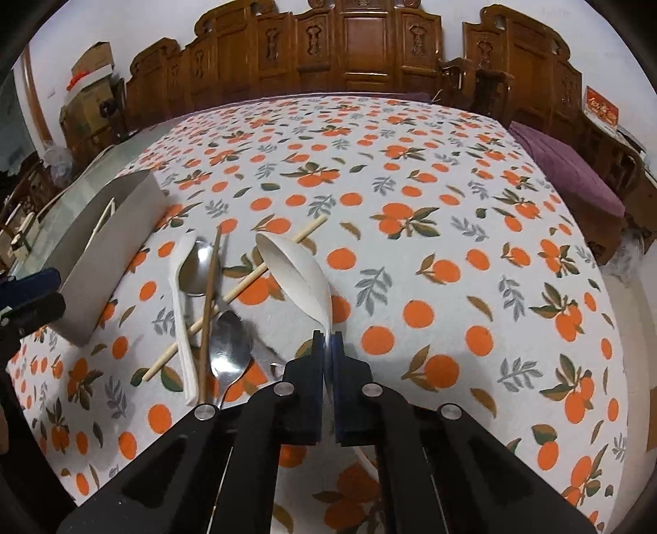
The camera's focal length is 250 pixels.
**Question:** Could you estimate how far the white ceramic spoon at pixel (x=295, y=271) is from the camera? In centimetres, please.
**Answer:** 14.6 centimetres.

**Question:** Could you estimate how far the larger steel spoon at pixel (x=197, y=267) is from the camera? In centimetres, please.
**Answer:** 18.1 centimetres.

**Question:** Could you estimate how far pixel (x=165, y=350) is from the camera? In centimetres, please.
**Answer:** 14.9 centimetres.

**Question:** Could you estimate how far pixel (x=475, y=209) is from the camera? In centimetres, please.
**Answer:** 21.3 centimetres.

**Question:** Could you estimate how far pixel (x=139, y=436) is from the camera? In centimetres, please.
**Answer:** 10.9 centimetres.

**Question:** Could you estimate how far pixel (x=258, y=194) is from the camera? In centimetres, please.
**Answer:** 24.9 centimetres.

